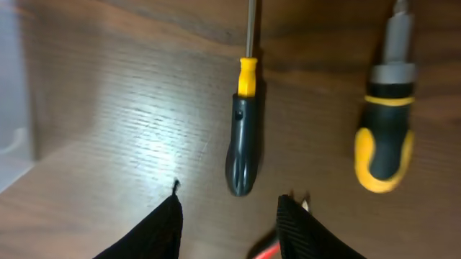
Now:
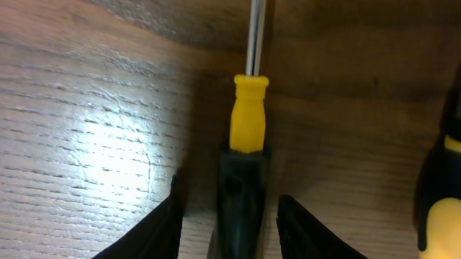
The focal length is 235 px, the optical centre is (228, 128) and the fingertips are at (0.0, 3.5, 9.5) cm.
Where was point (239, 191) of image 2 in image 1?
[241, 117]
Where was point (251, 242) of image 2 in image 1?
[250, 148]
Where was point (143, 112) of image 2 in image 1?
[194, 78]
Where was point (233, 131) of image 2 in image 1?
[239, 86]
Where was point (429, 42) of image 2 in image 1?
[349, 39]
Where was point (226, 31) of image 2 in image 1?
[237, 36]
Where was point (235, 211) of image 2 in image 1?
[239, 128]
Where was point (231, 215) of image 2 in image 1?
[237, 130]
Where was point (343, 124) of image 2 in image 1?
[304, 86]
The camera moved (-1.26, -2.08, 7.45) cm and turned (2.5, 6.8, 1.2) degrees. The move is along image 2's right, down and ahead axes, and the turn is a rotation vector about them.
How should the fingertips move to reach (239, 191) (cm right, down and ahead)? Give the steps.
Same point in image 1: (241, 117)
Lens distortion: small
Without the rotation = (241, 117) rotated by (-2.5, -6.8, -1.2) degrees = (213, 127)
Parallax in y = 127 − 191 = -64 px
Pixels from centre = 127 − 128 = -1 px
Depth = (focal length × move down − pixels from centre × move ahead) ÷ parallax = (235 × (-2.08) − (-1) × 7.45) ÷ (-64) = (-488.8 − (-7.45)) ÷ (-64) = -481.35 ÷ (-64) = 7.5 cm
Right of the camera = (x − centre x) × depth ÷ focal length = (239 − 228) × 7.5 ÷ 235 = 0.4 cm
Down from the camera = (y − centre y) × depth ÷ focal length = (191 − 128) × 7.5 ÷ 235 = 2.0 cm
Offset = (right, down, depth) − fingertips = (0.4, 2.0, 7.5) − (0.0, 3.5, 9.5) = (0.4, -1.5, -2.0) cm
Between the fingers? no
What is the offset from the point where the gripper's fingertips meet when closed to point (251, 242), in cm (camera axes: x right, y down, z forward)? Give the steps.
Same point in image 1: (250, 148)
Lens distortion: small
Without the rotation = (250, 148) rotated by (-2.5, -6.8, -1.2) degrees = (223, 158)
Parallax in y = 158 − 242 = -84 px
Pixels from centre = 158 − 128 = 30 px
Depth = (focal length × move down − pixels from centre × move ahead) ÷ parallax = (235 × (-2.08) − 30 × 7.45) ÷ (-84) = (-488.8 − 223.5) ÷ (-84) = -712.3 ÷ (-84) = 8.5 cm
Right of the camera = (x − centre x) × depth ÷ focal length = (251 − 228) × 8.5 ÷ 235 = 0.8 cm
Down from the camera = (y − centre y) × depth ÷ focal length = (242 − 128) × 8.5 ÷ 235 = 4.1 cm
Offset = (right, down, depth) − fingertips = (0.8, 4.1, 8.5) − (0.0, 3.5, 9.5) = (0.8, 0.6, -1.0) cm
Between the fingers? yes
